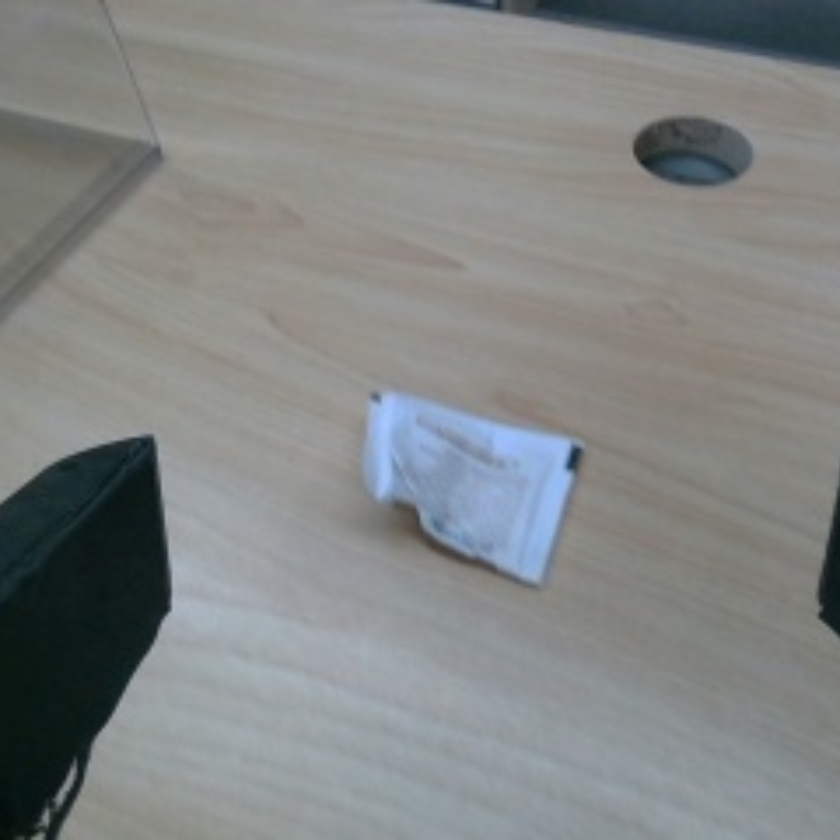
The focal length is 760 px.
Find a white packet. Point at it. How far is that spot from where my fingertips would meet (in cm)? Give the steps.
Where the fingertips would meet: at (489, 463), depth: about 11.2 cm
White packet: at (474, 470), depth: about 23.2 cm
Ahead = object depth - fingertip depth = 23.2 - 11.2 = 12.0 cm
Right of the fingertips: about 0.5 cm
Down from the fingertips: about 0.9 cm
Distance = sqrt(ahead^2 + right^2 + down^2) = sqrt(12.0^2 + 0.5^2 + 0.9^2) = 12.0 cm
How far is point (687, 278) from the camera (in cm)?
28.0
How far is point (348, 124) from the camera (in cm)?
35.1
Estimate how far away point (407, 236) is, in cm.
30.3
